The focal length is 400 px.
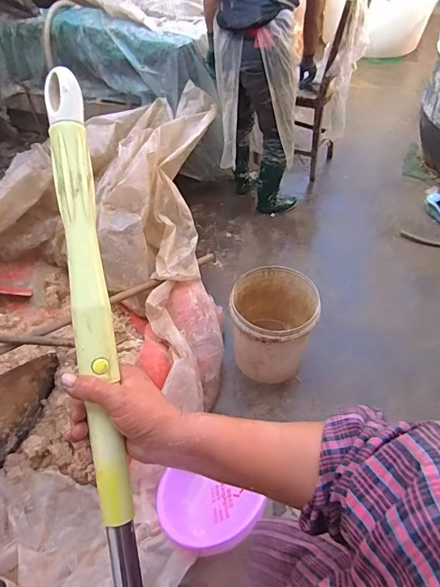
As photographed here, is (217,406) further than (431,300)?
No

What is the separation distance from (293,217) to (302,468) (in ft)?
7.22

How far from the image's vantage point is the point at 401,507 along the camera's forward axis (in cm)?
19.9

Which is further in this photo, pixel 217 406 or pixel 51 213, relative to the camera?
pixel 51 213

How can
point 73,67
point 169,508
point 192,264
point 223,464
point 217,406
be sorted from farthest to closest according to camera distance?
point 73,67 → point 192,264 → point 217,406 → point 169,508 → point 223,464

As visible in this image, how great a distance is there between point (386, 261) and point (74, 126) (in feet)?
6.88

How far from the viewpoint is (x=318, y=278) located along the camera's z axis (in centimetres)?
208.5

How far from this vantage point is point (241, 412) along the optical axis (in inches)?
60.64

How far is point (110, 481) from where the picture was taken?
1.122 feet

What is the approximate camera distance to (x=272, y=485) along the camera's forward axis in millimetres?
352

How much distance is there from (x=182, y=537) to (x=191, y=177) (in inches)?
76.32

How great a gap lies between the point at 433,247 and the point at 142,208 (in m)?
1.69

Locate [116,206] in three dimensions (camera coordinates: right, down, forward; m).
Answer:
(-0.432, -0.363, 1.654)

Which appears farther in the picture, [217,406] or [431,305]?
[431,305]

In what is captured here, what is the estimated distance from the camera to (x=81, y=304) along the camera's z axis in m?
0.35

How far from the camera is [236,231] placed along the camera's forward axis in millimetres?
2351

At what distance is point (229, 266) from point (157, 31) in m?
1.31

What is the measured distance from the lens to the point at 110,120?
7.086 ft

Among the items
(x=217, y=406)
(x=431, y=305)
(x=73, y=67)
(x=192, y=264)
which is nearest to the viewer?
(x=217, y=406)

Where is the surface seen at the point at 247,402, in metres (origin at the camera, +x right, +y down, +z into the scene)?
(0.108, 0.431, 1.576)

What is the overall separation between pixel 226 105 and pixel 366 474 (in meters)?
1.94

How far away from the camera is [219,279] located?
2019mm

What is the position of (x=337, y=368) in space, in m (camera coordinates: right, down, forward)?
(0.524, 0.338, 1.800)
